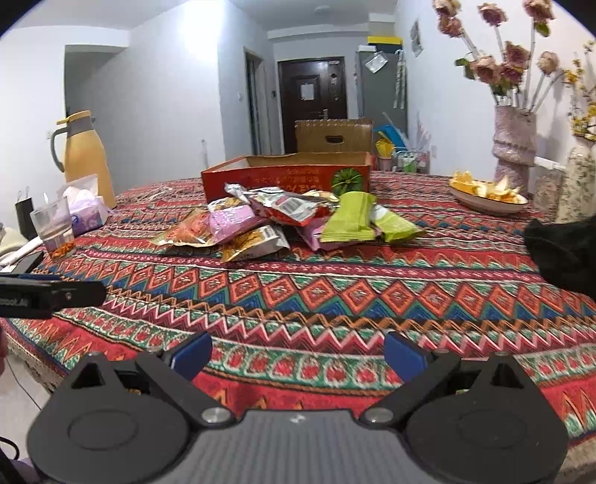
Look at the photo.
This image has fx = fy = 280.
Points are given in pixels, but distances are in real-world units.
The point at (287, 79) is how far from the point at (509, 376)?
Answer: Around 5.1 m.
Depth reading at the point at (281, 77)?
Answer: Maybe 3.9 m.
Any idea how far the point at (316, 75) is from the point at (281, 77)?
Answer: Looks like 0.6 m.
